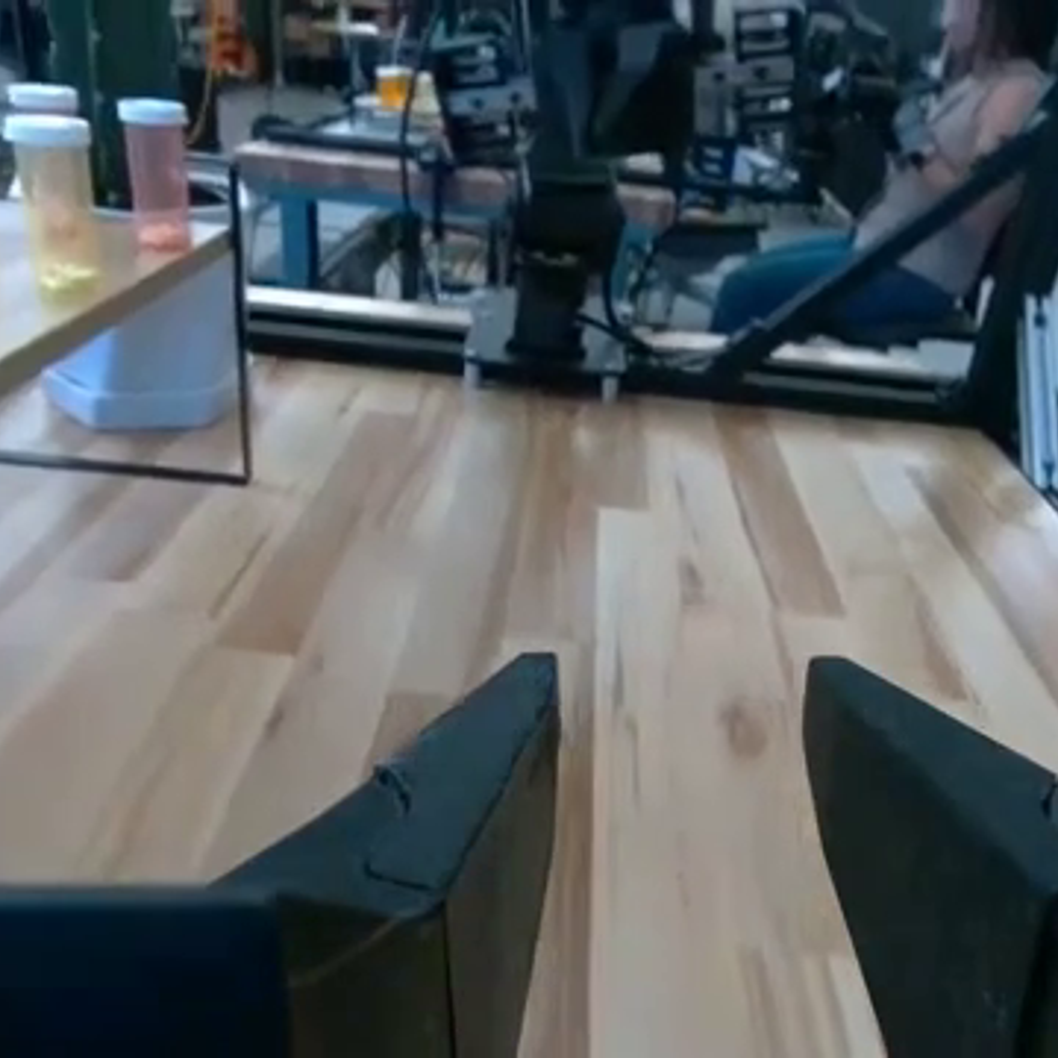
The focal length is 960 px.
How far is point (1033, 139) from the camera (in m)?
0.669
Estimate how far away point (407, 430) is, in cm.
64.8
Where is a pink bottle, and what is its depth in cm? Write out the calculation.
Pixel: (151, 116)
Edges: (152, 100), (156, 247)
Size in the image = √((156 − 152)² + (247 − 100)²) = 147 px
Real size ≈ 6.2 cm
Depth = focal length × real size ÷ size in the image = 960 × 6.2 ÷ 147 = 40.5 cm
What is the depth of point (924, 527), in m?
0.603
